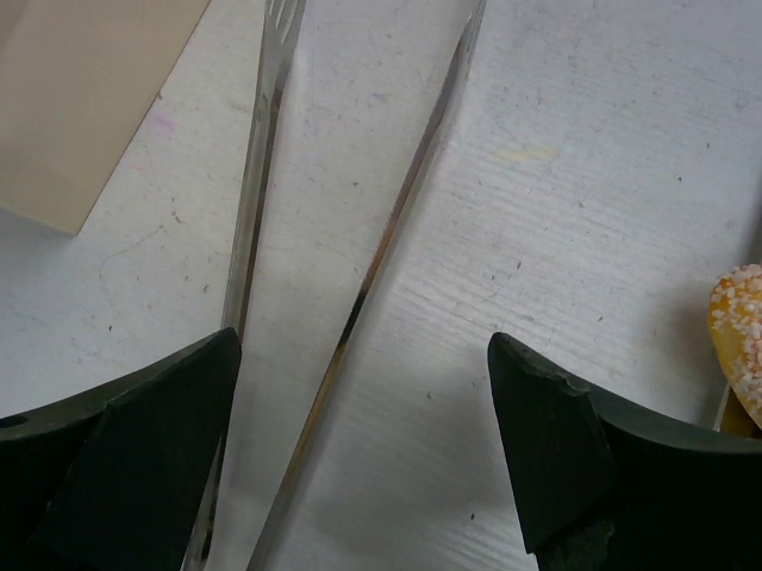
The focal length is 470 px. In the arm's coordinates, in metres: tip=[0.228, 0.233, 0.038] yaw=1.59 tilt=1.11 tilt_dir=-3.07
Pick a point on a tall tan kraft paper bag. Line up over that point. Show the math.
Tall tan kraft paper bag: at (86, 64)
Going straight down, the gripper lands at: (371, 352)
Offset right in the picture ≈ -0.105 m
Offset up in the picture ≈ 0.104 m
Picture right, in the arm's axes = (cos(yaw), sin(yaw)) = (cos(1.59), sin(1.59)) = (-0.019, 1.000)
Picture up, in the arm's axes = (-sin(yaw), cos(yaw)) = (-1.000, -0.019)
Move = offset right × picture right + offset up × picture up = -0.105 × (-0.019, 1.000) + 0.104 × (-1.000, -0.019) = (-0.102, -0.107) m
New position = tip + move = (0.228, 0.233) + (-0.102, -0.107) = (0.126, 0.126) m
Length of the move = √((-0.102)² + (-0.107)²) = 0.148 m
Lined up before the move (within 0.02 m)? 0.148 ≥ 0.02, so no
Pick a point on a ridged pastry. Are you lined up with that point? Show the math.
Ridged pastry: at (736, 296)
Going straight down, the gripper lands at: (371, 352)
Offset right in the picture ≈ 0.109 m
Offset up in the picture ≈ 0.012 m
Picture right, in the arm's axes = (cos(yaw), sin(yaw)) = (cos(1.59), sin(1.59)) = (-0.019, 1.000)
Picture up, in the arm's axes = (-sin(yaw), cos(yaw)) = (-1.000, -0.019)
Move = offset right × picture right + offset up × picture up = 0.109 × (-0.019, 1.000) + 0.012 × (-1.000, -0.019) = (-0.014, 0.109) m
New position = tip + move = (0.228, 0.233) + (-0.014, 0.109) = (0.214, 0.342) m
Length of the move = √((-0.014)² + 0.109²) = 0.110 m
Lined up (within 0.02 m)? 0.110 ≥ 0.02, so no
